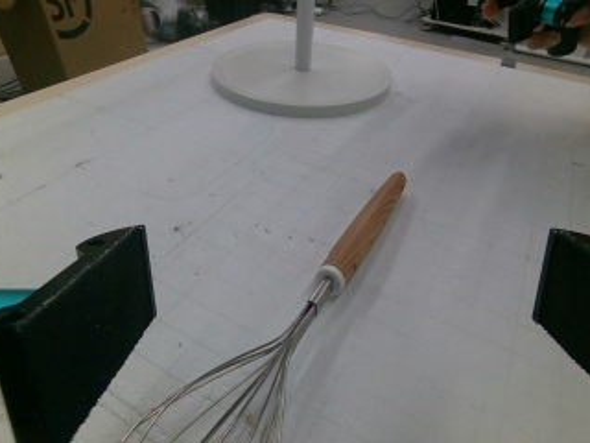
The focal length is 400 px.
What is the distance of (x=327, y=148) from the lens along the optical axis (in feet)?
1.19

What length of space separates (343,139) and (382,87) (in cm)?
10.9

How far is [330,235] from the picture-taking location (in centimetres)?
27.1

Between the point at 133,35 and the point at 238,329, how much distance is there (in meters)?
1.89

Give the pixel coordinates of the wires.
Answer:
(236, 395)

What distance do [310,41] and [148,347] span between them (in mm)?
377

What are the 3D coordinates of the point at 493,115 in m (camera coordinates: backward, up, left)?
(-0.437, 0.118, -0.220)

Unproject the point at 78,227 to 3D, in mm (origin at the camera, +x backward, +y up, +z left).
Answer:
(-266, -4, 142)

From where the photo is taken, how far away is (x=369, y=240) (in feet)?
0.80

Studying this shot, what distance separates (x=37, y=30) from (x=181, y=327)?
172.3 cm

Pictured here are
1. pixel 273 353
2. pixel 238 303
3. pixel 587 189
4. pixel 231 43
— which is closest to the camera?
pixel 273 353

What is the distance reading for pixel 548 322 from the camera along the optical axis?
89 mm

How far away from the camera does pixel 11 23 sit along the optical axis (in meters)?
1.52

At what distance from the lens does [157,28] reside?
7.551ft

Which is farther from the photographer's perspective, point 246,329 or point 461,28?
point 461,28

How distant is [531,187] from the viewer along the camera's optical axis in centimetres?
32.7

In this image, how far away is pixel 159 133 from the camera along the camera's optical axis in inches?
14.47

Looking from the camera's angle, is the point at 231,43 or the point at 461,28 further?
the point at 461,28
